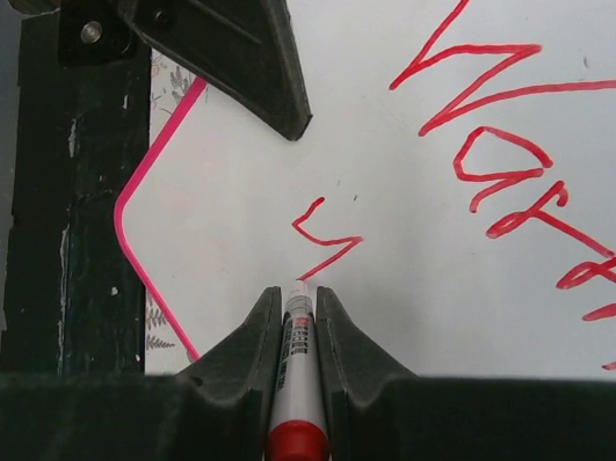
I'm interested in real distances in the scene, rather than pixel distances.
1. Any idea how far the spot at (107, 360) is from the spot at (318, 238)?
8.7 inches
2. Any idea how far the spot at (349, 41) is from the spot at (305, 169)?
2.0 inches
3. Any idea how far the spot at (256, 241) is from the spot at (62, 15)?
12.6 inches
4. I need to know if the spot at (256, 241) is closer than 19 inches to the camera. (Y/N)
Y
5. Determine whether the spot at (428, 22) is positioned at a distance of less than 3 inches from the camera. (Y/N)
N
